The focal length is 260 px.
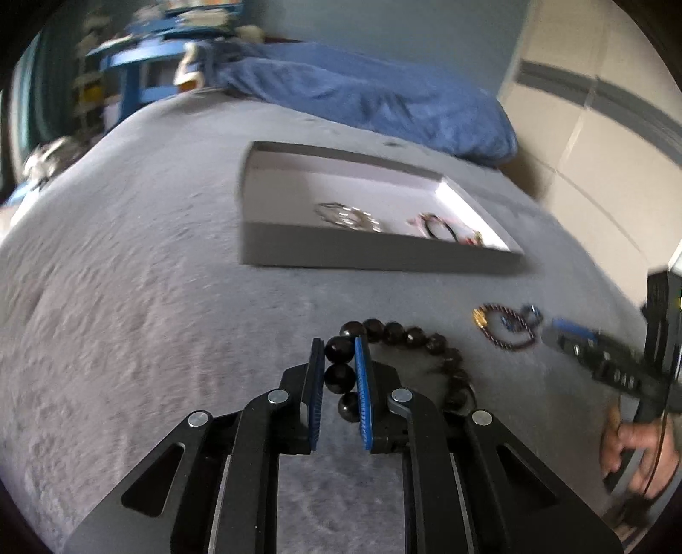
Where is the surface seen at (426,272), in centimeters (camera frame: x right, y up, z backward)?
(7.5, 0.8, -22.4)

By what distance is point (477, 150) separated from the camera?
83.4cm

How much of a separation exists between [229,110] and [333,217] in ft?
1.895

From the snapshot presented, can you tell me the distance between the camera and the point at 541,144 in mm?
1142

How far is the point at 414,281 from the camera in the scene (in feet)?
0.689

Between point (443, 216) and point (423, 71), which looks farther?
point (423, 71)

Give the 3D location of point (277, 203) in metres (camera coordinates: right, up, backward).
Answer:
(-0.061, 0.075, -0.242)

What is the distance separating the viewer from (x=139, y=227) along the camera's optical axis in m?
0.169

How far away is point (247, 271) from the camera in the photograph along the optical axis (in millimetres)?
170

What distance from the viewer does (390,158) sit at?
496 millimetres

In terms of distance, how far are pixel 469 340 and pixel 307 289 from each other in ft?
0.408

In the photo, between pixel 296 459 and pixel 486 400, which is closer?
pixel 296 459

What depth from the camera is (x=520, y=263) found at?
31.1cm

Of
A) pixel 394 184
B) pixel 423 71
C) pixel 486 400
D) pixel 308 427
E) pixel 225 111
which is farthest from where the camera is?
pixel 423 71

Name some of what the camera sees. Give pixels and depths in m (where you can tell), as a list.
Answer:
- grey bed [128,298]: 0.125 m
- big bracelet [409,341]
- grey tray [375,256]: 0.192 m

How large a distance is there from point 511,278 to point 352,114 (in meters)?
0.815

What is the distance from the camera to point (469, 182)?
58.0 cm

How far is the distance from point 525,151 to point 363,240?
6.103 feet
